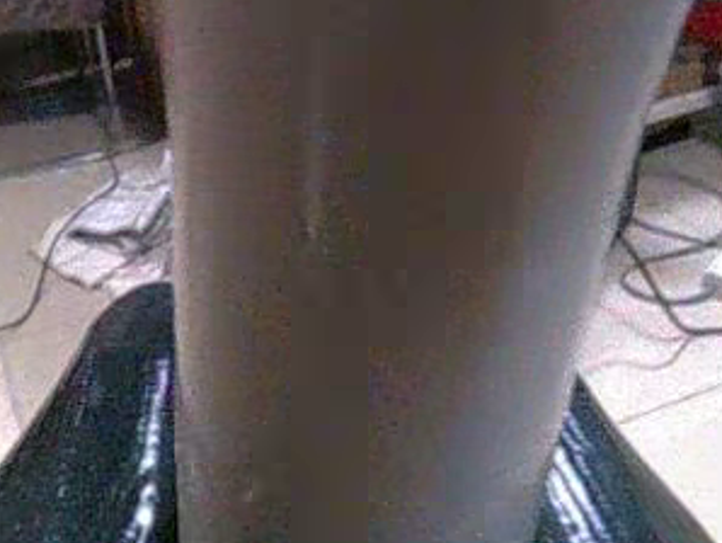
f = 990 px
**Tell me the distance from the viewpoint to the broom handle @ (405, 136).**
5.1 centimetres

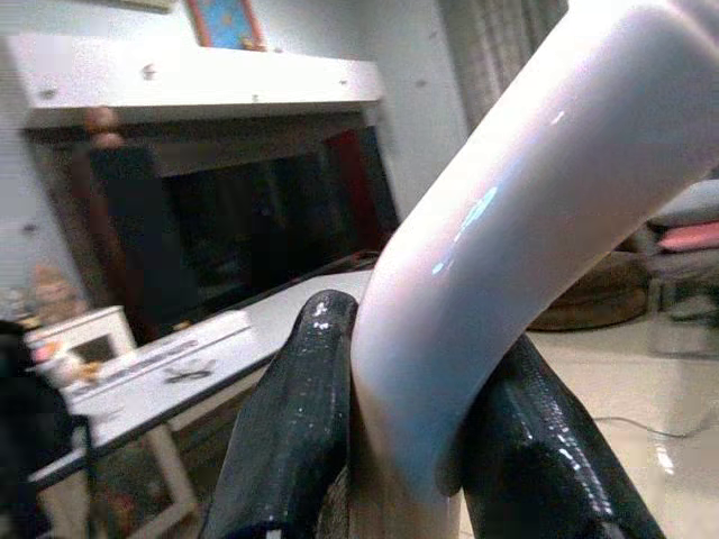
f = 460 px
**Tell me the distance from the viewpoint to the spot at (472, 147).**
6.4 centimetres

